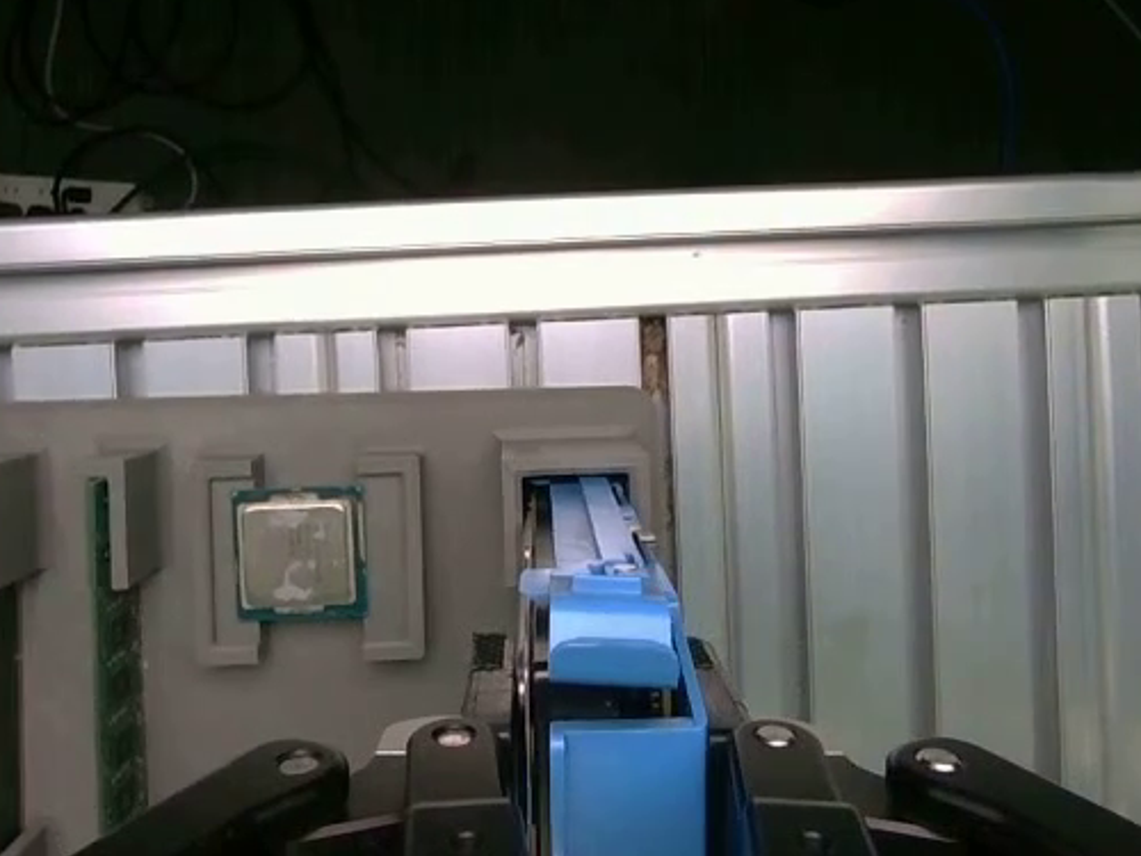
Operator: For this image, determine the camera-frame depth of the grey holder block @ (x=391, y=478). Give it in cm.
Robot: 26 cm
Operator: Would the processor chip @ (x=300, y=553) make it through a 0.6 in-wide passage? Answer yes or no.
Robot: No
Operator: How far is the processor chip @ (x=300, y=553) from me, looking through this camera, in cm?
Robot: 25 cm
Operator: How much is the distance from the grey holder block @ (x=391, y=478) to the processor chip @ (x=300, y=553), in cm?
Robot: 3 cm
